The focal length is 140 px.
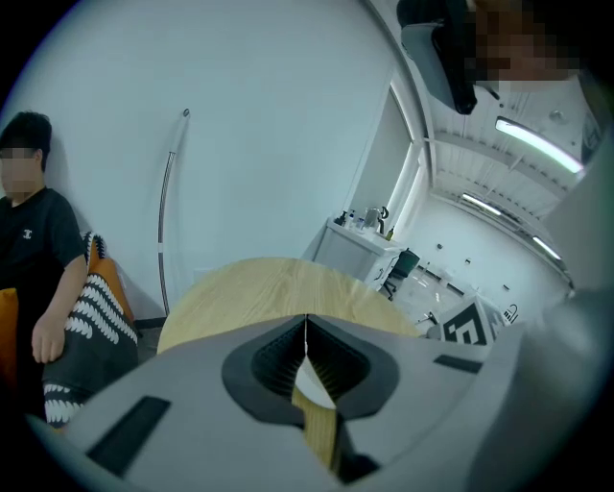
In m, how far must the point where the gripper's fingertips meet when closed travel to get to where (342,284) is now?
0.385

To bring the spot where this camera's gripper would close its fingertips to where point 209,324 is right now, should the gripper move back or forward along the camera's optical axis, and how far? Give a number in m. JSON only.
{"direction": "forward", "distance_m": 0.093}

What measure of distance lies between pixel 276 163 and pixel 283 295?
25.61 inches

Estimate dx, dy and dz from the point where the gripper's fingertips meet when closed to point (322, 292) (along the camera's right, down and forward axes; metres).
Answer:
(0.035, 0.081, 0.288)

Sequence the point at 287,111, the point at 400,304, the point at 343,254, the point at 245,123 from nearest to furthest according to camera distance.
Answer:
the point at 245,123 → the point at 287,111 → the point at 343,254 → the point at 400,304

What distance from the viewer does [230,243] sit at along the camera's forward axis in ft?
2.385

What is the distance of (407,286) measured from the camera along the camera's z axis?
2851 millimetres

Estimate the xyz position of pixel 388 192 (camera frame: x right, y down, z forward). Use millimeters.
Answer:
(1289, -843, 2088)

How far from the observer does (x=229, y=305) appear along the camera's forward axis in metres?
0.258

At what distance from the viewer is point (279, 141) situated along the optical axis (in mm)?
632

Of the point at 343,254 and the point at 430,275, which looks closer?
the point at 343,254

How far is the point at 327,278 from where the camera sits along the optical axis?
1.585ft

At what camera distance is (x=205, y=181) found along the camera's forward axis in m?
0.515

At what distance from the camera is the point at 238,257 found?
2.607ft

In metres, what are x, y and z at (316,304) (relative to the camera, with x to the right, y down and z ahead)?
(0.021, 0.147, 0.346)

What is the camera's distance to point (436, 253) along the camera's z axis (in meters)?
4.023

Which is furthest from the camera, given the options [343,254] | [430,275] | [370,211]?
[430,275]

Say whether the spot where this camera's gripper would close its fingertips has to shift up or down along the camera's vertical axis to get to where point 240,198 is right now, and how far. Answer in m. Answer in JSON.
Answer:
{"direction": "up", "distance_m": 0.281}

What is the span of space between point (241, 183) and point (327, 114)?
0.663 meters

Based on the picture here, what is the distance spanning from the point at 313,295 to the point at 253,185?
0.590 metres

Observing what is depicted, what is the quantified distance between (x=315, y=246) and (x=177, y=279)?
98.4 cm

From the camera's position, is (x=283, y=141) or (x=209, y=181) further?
(x=283, y=141)

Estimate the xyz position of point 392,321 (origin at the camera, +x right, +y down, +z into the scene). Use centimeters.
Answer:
(24.2, 21.8, 35.2)

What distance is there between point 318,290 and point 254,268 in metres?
0.193

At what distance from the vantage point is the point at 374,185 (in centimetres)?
166.9

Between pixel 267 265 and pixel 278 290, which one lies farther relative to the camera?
pixel 267 265

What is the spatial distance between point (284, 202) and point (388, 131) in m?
1.664
